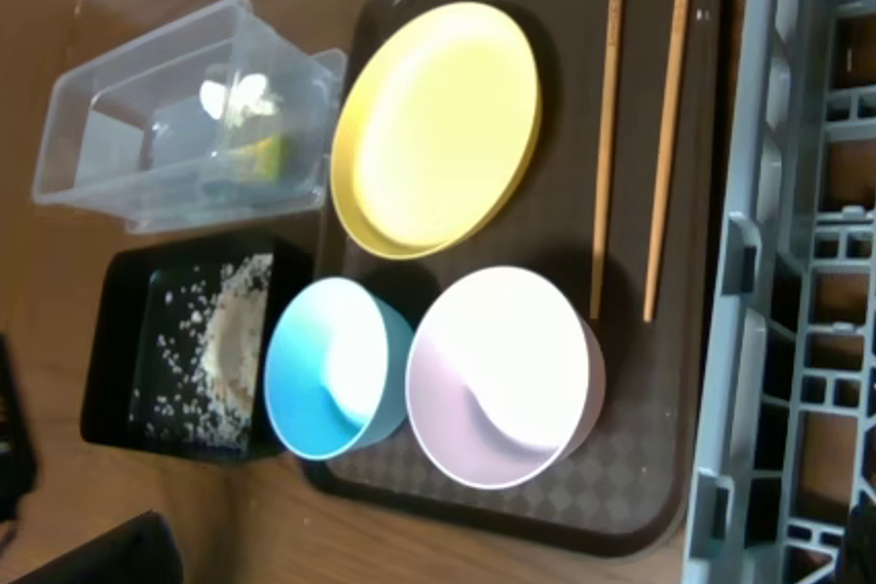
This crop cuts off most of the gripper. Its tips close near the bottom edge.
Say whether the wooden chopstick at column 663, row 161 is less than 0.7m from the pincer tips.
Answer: yes
